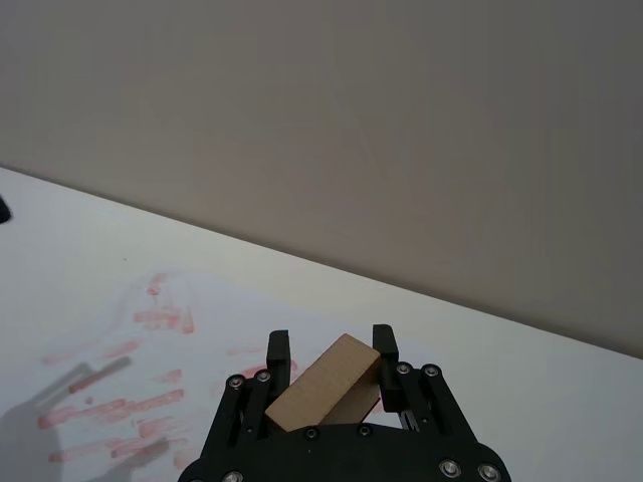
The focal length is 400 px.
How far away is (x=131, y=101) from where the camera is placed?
45.1cm

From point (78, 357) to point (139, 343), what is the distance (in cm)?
4.7

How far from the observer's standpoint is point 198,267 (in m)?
0.419

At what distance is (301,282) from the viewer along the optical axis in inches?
15.60

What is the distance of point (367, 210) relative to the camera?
0.380 metres

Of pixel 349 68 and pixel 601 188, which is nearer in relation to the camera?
pixel 601 188

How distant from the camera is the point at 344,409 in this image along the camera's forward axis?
0.143m

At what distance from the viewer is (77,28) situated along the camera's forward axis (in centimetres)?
42.3

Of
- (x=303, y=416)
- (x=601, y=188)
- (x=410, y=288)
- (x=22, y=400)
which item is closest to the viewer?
(x=303, y=416)

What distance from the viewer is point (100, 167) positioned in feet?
1.800

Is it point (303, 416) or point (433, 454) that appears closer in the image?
point (433, 454)

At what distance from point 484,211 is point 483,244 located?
0.033 metres

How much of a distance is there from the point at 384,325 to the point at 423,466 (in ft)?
0.253

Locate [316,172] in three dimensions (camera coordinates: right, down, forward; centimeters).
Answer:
(-0.3, -6.7, 38.2)

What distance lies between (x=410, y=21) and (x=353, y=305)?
9.27 inches

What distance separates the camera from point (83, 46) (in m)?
0.433

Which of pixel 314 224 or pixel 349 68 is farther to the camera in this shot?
pixel 314 224

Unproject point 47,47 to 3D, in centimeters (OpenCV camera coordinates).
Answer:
(-32.1, -22.9, 46.2)

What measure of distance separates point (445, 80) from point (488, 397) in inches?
9.19

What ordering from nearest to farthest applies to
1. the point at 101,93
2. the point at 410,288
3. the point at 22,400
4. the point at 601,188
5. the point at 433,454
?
the point at 433,454 < the point at 601,188 < the point at 22,400 < the point at 410,288 < the point at 101,93

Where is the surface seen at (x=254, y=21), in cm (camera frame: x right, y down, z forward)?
(-5.4, -18.0, 32.2)

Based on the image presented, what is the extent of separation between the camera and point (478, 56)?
261 mm

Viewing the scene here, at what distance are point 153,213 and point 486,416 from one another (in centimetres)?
47.1
